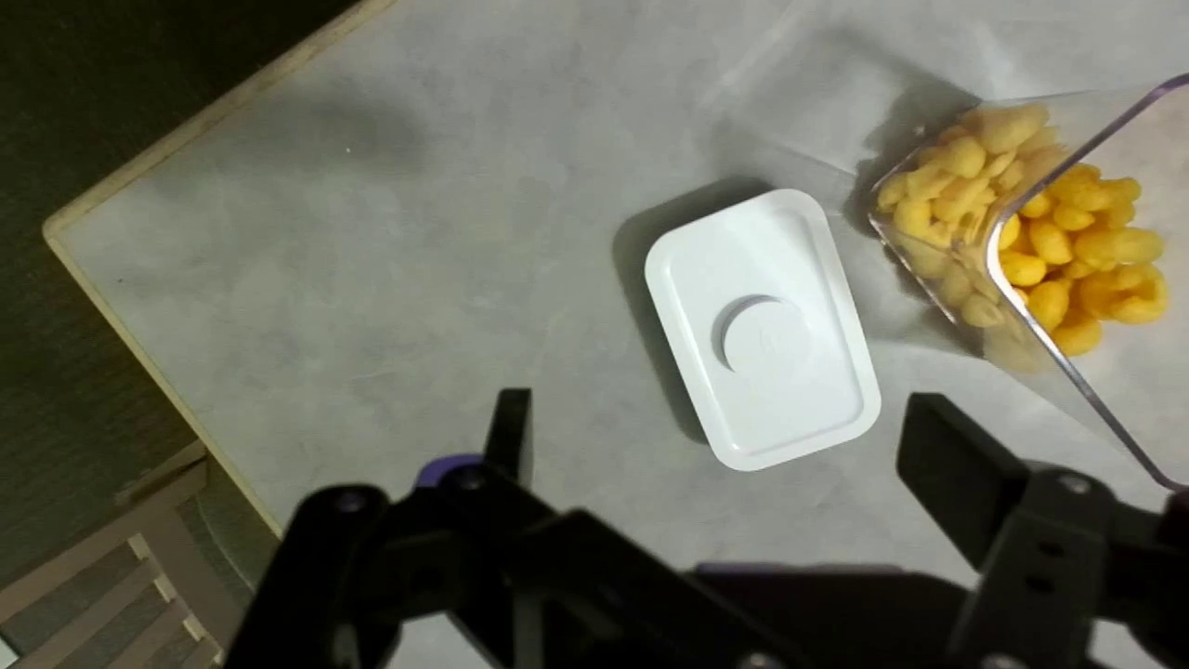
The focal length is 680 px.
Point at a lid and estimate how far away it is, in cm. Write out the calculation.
Pixel: (749, 289)
Endpoints: (722, 210), (806, 453)
Apparent span = √((806 − 722)² + (453 − 210)²) = 257 px
Real span ≈ 15.8 cm
Distance = focal length × real span / apparent span = 680 × 15.8 / 257 = 41.8 cm
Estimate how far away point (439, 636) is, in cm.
51.5
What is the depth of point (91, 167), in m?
1.19
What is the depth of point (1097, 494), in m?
0.11
